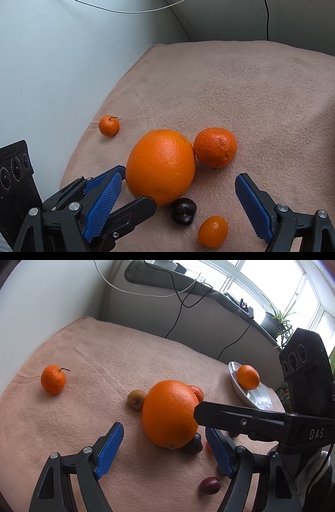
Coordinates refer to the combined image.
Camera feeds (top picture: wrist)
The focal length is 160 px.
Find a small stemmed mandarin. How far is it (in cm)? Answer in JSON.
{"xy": [109, 126], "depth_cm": 24.8}
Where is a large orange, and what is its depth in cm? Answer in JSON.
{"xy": [160, 165], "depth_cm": 12.4}
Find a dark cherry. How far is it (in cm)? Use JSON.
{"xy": [183, 211], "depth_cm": 12.9}
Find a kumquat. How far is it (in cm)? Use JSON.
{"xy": [212, 230], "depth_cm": 10.6}
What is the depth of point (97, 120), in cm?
30.9
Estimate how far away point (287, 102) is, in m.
0.143
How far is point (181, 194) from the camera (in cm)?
13.7
